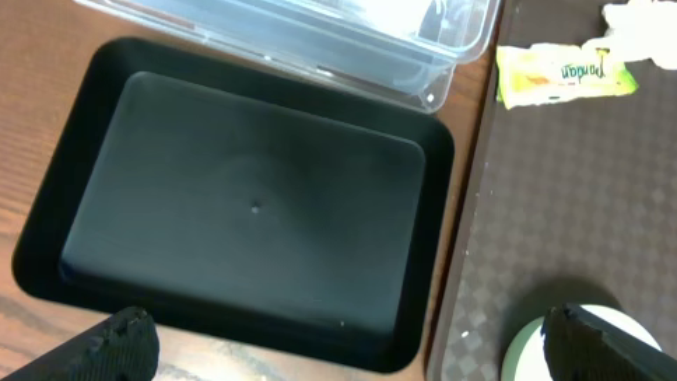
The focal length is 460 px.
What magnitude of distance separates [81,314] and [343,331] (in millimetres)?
184

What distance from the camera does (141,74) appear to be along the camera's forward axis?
353 millimetres

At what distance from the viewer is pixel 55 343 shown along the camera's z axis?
31.8cm

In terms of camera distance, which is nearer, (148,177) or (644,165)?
(148,177)

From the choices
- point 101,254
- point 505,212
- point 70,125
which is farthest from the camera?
point 505,212

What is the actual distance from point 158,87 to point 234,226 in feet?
0.41

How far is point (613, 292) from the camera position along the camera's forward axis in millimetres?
370

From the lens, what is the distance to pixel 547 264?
0.37 m

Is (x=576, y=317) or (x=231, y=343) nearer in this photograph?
(x=576, y=317)

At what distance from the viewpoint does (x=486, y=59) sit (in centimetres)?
39.6

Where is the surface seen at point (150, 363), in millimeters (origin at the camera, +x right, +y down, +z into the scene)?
(-39, 36, 97)

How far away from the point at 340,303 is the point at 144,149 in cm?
18.8

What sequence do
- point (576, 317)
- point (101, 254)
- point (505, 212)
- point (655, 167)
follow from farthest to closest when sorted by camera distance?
point (655, 167) → point (505, 212) → point (101, 254) → point (576, 317)

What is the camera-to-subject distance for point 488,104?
1.257 feet

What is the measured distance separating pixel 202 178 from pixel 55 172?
0.314 feet

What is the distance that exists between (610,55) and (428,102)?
0.571ft

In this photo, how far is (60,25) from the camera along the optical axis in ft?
1.18

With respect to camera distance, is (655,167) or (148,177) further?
(655,167)

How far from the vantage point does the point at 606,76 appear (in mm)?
392

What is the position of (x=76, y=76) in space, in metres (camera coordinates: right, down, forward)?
(-0.204, -0.089, 0.352)

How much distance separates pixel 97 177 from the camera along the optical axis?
339 mm

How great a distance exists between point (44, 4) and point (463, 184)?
36.8 centimetres

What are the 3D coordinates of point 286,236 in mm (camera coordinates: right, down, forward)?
(-39, 34, 347)
